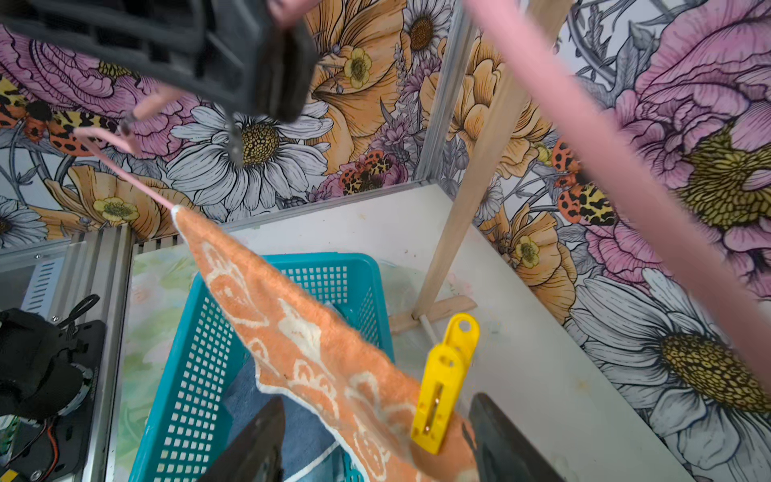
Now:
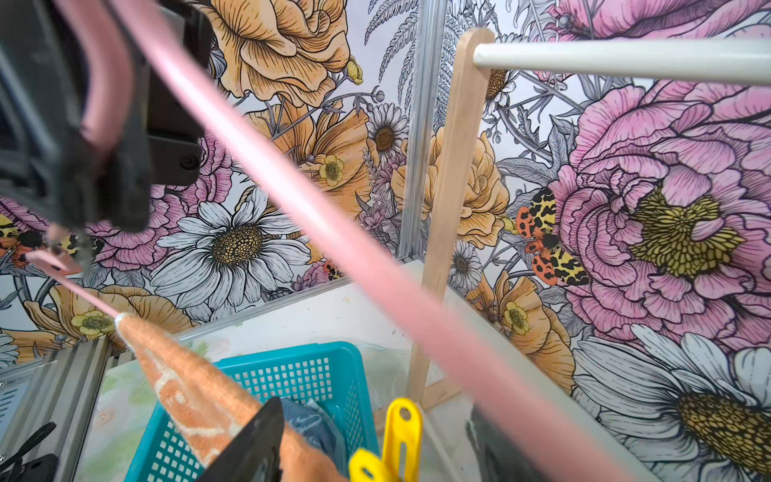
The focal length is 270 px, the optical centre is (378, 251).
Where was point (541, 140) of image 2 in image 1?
[608, 55]
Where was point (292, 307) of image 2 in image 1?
[307, 216]
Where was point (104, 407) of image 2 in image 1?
[138, 287]
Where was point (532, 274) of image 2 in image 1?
[555, 209]
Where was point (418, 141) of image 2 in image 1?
[458, 42]
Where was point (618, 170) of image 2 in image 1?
[689, 101]
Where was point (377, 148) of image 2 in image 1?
[411, 45]
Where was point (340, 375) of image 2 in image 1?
[356, 283]
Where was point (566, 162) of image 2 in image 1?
[631, 85]
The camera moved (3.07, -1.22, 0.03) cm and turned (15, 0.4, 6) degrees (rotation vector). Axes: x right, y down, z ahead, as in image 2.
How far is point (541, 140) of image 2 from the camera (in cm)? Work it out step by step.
Match in image 1: (608, 55)
Lens distortion: small, but non-square pixels can throw off triangulation
Depth by eye ≈ 41.9 cm
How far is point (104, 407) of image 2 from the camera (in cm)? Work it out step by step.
Match in image 1: (138, 287)
Lens distortion: small, but non-square pixels can throw off triangulation
Depth by eye ≈ 43.1 cm
